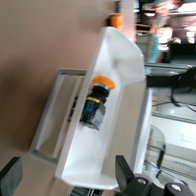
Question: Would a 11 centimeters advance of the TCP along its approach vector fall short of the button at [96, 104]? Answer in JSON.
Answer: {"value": true}

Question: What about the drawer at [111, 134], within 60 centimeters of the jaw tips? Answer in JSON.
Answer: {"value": true}

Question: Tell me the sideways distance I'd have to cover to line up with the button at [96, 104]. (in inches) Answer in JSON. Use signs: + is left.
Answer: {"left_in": -1.7}

